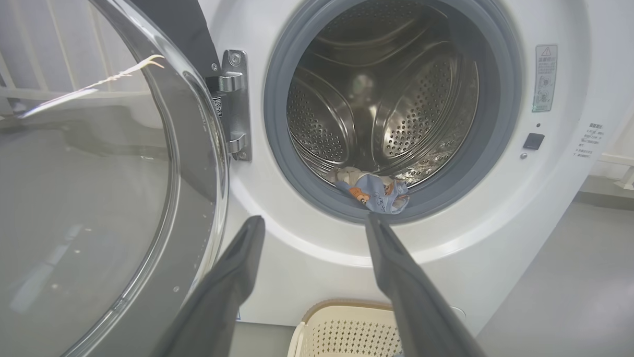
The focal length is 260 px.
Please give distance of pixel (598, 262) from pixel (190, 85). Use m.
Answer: My estimate is 1.314m.
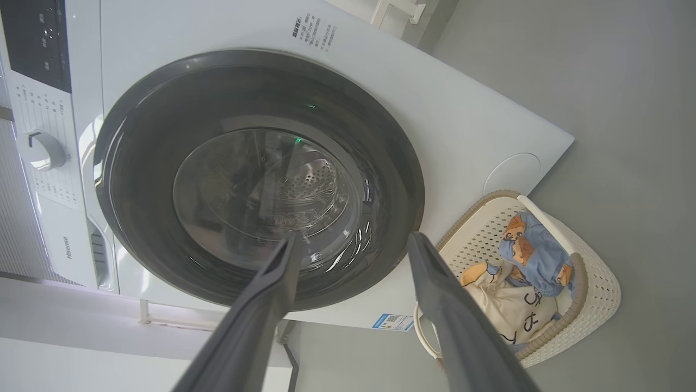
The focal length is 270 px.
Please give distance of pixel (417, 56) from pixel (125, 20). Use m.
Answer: My estimate is 0.341m.
